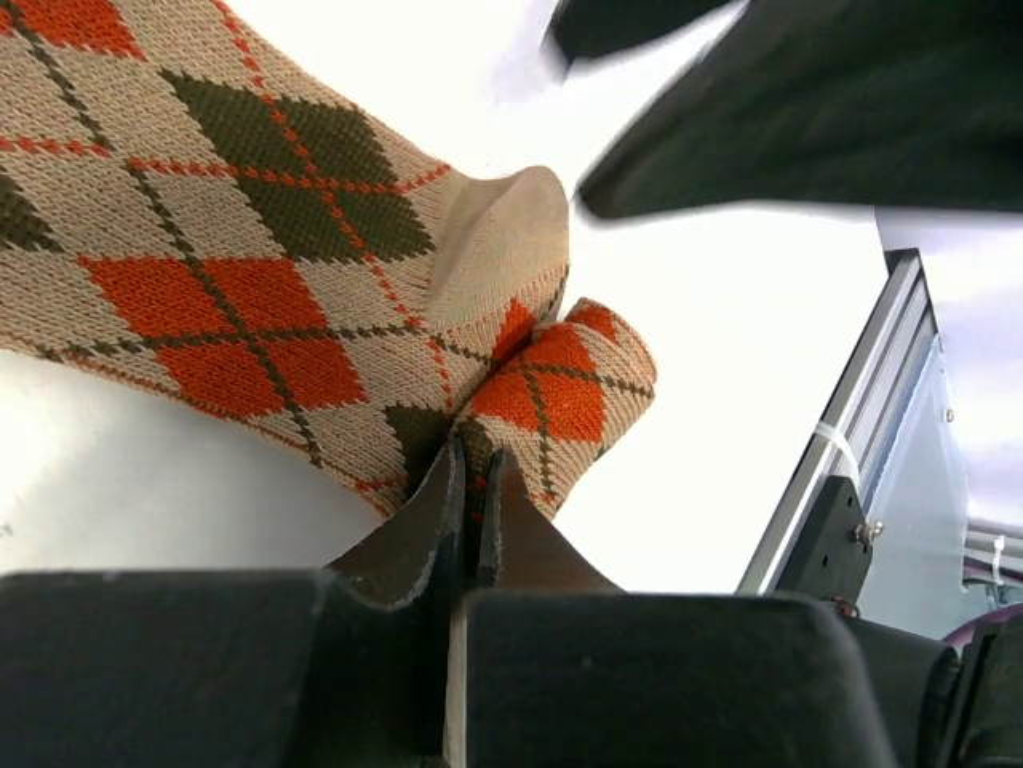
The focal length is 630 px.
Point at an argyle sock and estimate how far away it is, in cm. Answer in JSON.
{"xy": [232, 247], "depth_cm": 11.8}
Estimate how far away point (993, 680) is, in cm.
22.2
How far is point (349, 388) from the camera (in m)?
0.133
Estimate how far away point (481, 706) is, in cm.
3.1
